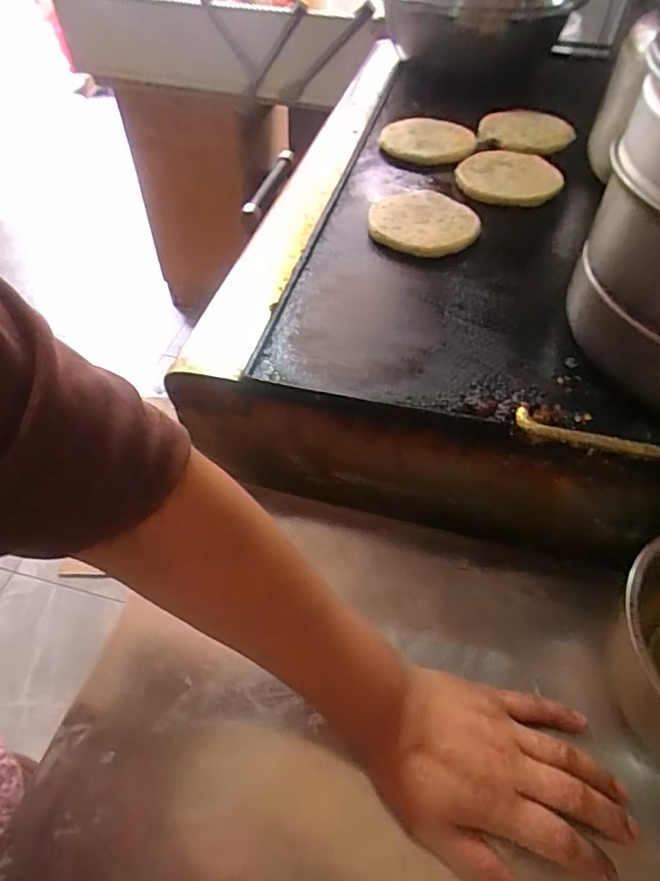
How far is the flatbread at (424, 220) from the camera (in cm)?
57.1
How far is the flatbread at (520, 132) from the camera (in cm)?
69.7
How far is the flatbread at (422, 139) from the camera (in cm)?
70.0
